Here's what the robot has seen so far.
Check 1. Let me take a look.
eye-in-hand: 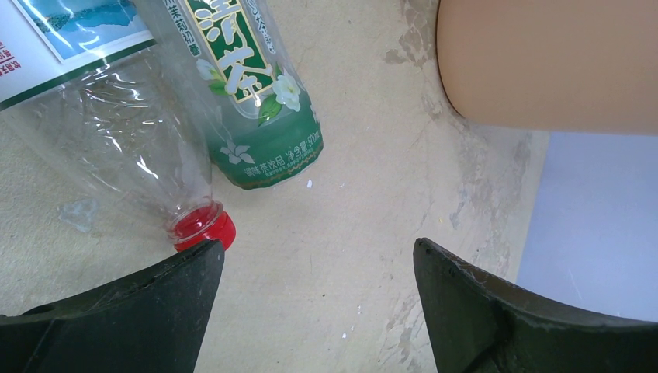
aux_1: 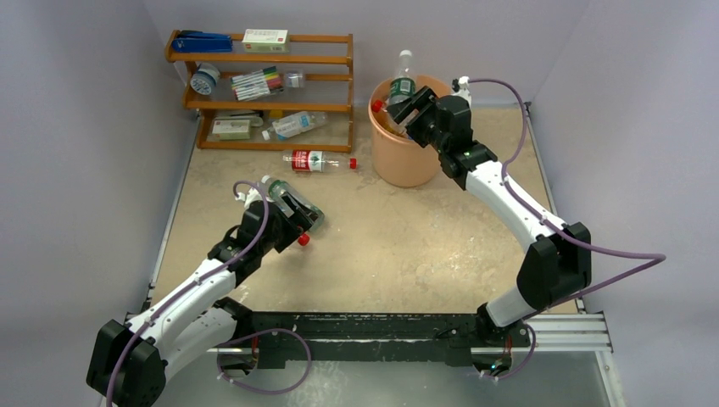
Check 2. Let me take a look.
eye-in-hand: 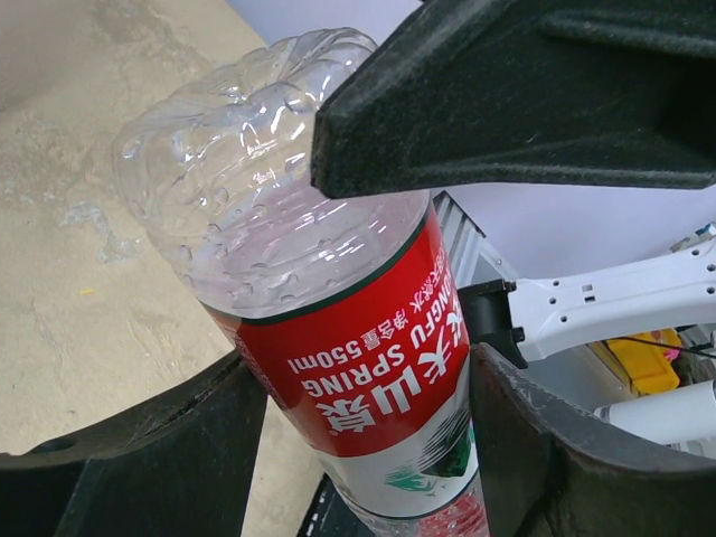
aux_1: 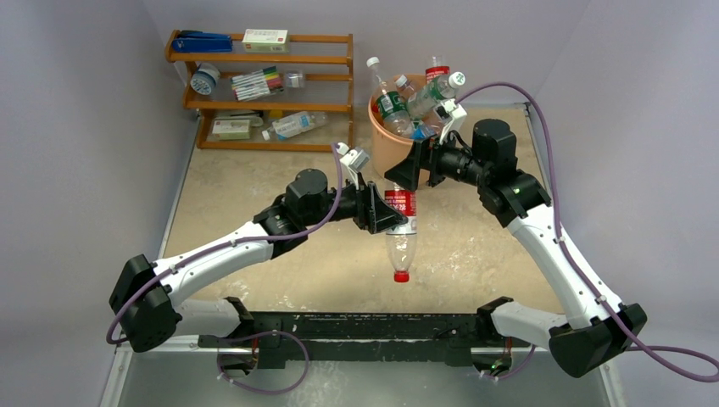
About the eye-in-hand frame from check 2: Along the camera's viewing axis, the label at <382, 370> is 106 millimeters out.
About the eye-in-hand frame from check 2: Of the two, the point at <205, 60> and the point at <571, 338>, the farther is the point at <205, 60>.
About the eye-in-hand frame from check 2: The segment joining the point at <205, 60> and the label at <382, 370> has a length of 527 millimeters.
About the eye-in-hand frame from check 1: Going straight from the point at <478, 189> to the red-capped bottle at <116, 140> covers 479 millimeters.
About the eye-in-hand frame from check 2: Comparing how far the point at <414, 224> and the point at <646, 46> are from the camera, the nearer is the point at <646, 46>.
